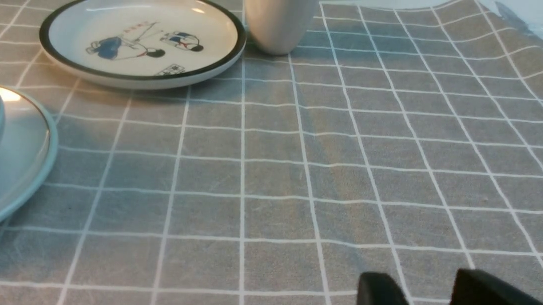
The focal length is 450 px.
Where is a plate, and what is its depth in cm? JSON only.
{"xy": [132, 43], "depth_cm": 44.8}
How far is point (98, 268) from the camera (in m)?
0.264
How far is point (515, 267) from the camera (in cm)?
29.1
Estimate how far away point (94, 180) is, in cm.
31.5
